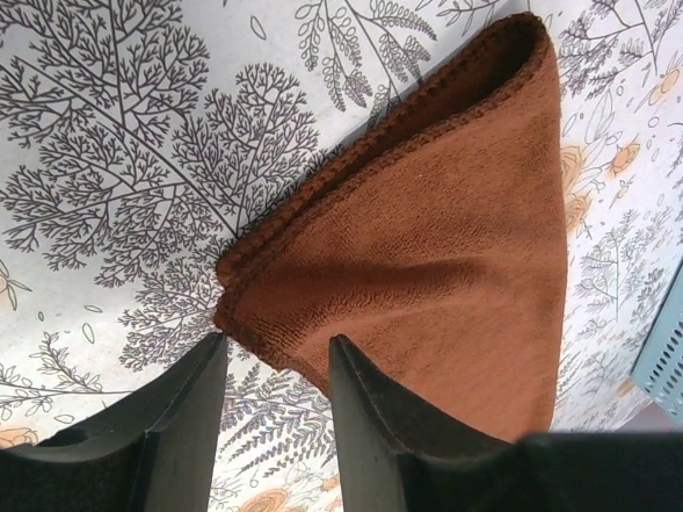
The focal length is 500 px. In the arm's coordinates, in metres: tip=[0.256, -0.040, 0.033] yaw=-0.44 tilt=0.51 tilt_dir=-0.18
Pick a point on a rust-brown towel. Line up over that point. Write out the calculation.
Rust-brown towel: pixel (407, 257)
Spot straight below the gripper: (264, 326)
Error right in the image ≈ 0.068 m
Error up in the image ≈ -0.009 m (measured parallel to the ground, though from here the point appears above the landing spot)
Image right, in the arm's axes = (cos(yaw), sin(yaw)) = (cos(-0.44), sin(-0.44)) = (0.905, -0.426)
Image up, in the arm's axes = (-sin(yaw), cos(yaw)) = (0.426, 0.905)
Move = error right × image right + error up × image up = 0.068 × (0.905, -0.426) + (-0.009) × (0.426, 0.905) = (0.058, -0.037) m
Goal = tip + move = (0.256, -0.040) + (0.058, -0.037) = (0.314, -0.077) m
Distance to move = √(0.058² + (-0.037)²) = 0.069 m
Lined up before moving (within 0.02 m)? 0.069 ≥ 0.02, so no
